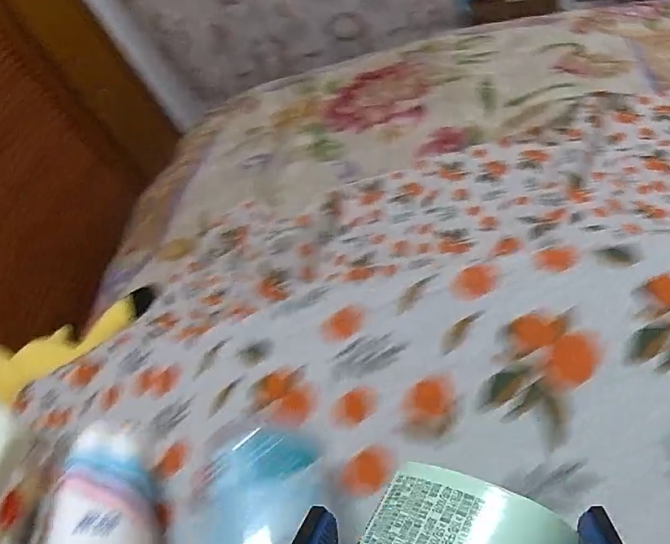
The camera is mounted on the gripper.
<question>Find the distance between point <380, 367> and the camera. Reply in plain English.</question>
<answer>Along the camera's viewing axis, point <380, 367> is 24.0 centimeters out.</answer>
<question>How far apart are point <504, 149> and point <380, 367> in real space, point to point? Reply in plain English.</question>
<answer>The distance separating point <504, 149> and point <380, 367> is roughly 62.3 centimeters.</answer>
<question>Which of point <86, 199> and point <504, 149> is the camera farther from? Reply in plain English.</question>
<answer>Of the two, point <86, 199> and point <504, 149>, the farther is point <86, 199>.</answer>
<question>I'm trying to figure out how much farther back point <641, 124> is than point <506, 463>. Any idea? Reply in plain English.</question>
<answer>How much farther point <641, 124> is than point <506, 463> from the camera: 48.1 centimeters.</answer>
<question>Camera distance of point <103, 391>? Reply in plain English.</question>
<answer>By my estimate, point <103, 391> is 36.3 centimeters from the camera.</answer>
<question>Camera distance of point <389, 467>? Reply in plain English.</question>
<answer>From the lens, point <389, 467> is about 20.3 centimeters away.</answer>
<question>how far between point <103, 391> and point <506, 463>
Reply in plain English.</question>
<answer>Measured in 3D, the distance from point <103, 391> to point <506, 463> is 31.5 centimeters.</answer>
